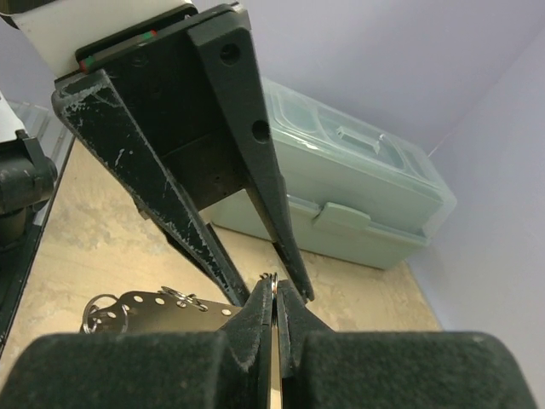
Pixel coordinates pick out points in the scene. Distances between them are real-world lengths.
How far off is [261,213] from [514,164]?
0.713 m

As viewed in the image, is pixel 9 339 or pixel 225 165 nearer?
pixel 225 165

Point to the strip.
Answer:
(142,308)

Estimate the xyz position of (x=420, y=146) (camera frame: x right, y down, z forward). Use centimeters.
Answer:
(34.8, -13.5, 86.2)

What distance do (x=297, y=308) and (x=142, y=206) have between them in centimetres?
8.1

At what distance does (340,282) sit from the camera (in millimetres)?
689

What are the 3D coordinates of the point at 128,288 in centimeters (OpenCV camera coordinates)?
(-19.1, 11.1, 49.1)

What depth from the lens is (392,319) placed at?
67.8 cm

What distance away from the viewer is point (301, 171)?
1.903 ft

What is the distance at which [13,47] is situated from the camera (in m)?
0.605

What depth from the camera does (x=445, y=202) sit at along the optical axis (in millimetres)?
665

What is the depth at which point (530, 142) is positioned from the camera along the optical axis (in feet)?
2.241

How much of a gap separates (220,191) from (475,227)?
0.705m

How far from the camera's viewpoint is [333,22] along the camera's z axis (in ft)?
2.100

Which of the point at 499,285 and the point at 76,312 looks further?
the point at 499,285

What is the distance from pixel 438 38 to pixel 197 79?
2.283ft

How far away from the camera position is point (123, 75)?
0.449 feet

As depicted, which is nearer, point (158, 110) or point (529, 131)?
point (158, 110)
